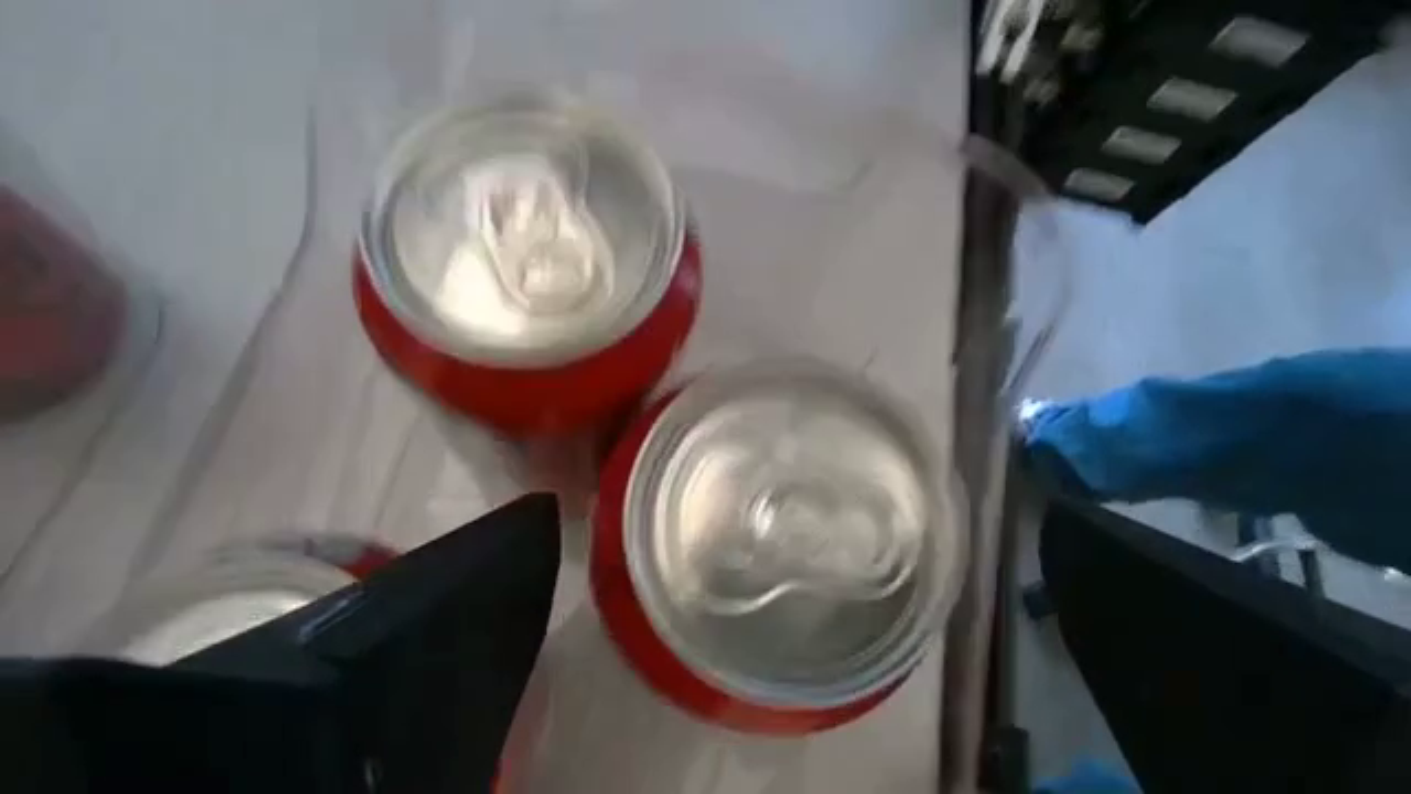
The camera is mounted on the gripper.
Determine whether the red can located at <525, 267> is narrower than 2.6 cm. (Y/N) N.
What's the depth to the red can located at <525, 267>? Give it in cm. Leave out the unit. 11.9
